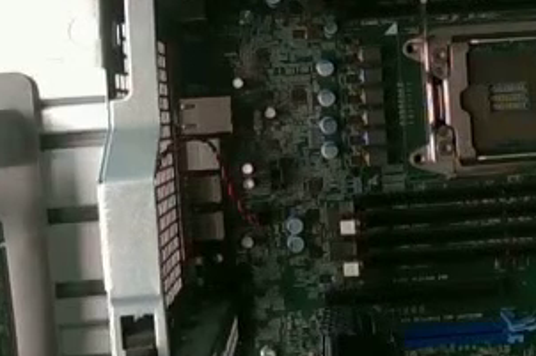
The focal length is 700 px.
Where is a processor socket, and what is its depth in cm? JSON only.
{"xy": [506, 94], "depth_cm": 35.2}
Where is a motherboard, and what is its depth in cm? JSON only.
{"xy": [499, 156], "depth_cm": 35.2}
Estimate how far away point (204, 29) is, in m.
0.354
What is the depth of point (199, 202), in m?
0.338
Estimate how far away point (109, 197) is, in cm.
20.2
